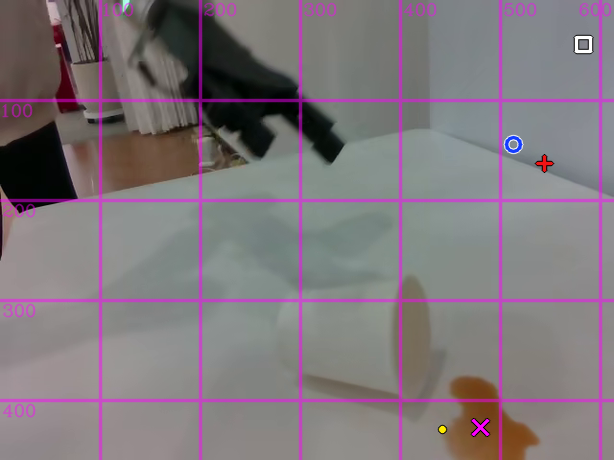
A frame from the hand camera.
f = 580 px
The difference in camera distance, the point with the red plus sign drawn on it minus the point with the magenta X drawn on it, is 336 millimeters.
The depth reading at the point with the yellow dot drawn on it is 327 millimeters.
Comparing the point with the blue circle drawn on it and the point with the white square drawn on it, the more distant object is the point with the blue circle drawn on it.
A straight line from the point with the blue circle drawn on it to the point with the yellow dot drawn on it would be 460 millimeters long.
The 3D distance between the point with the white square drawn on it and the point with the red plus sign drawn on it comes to 139 millimeters.
